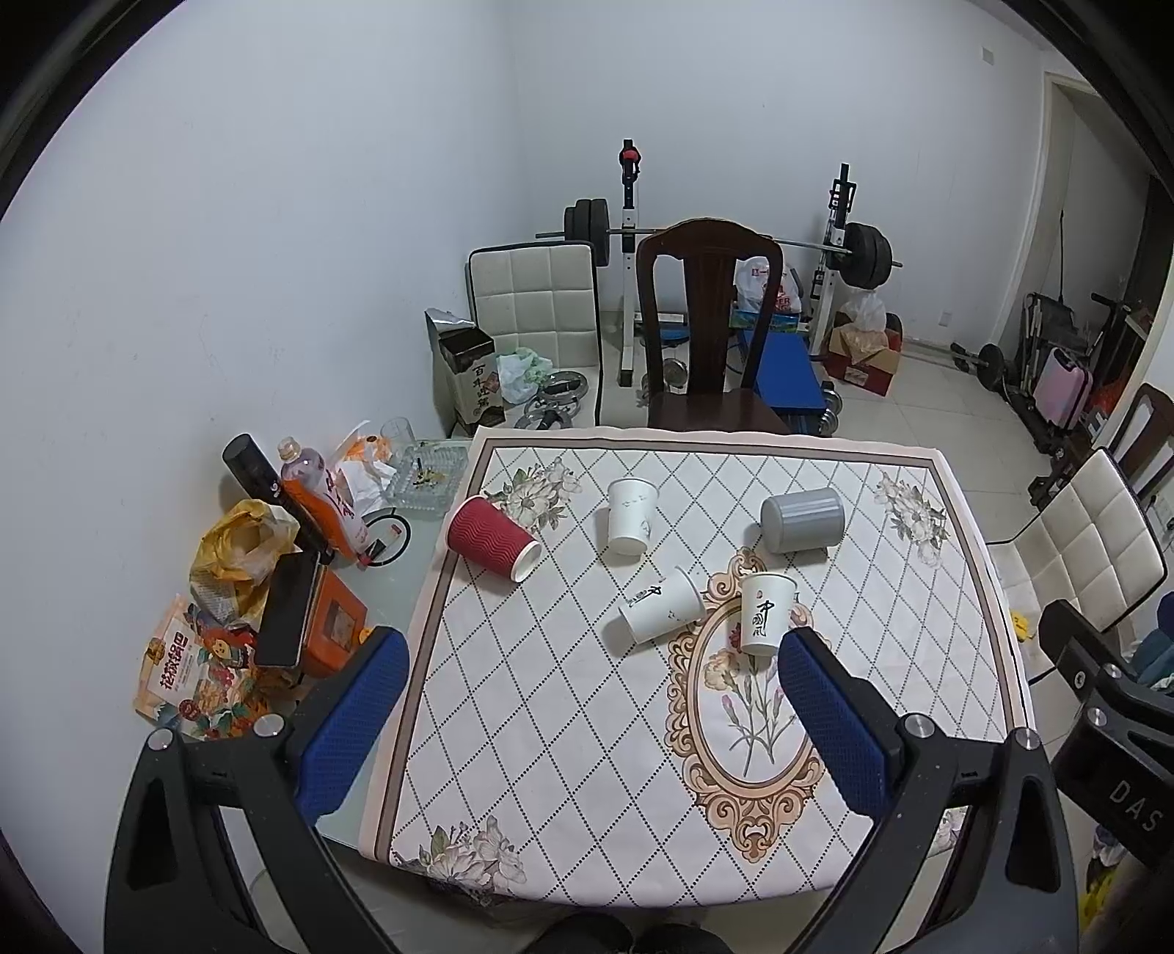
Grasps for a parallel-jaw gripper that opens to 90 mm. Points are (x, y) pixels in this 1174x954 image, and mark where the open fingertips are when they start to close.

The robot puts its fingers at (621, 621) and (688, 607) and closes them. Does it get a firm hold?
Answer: No

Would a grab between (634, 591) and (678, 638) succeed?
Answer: Yes

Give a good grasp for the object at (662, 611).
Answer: [[649, 580], [682, 636]]

